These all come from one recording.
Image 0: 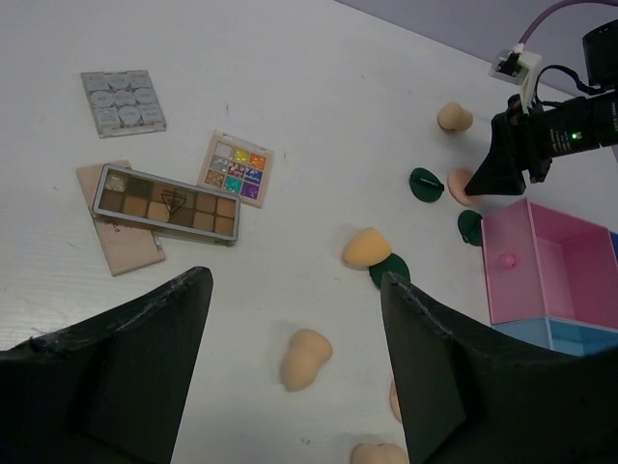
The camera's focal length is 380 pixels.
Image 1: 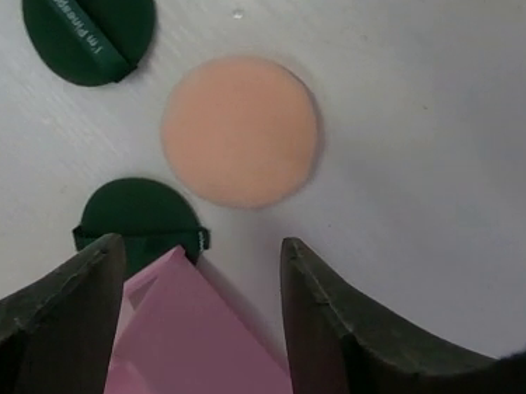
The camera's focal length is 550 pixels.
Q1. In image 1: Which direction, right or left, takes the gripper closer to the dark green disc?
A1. left

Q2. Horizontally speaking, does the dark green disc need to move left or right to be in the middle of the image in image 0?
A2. left

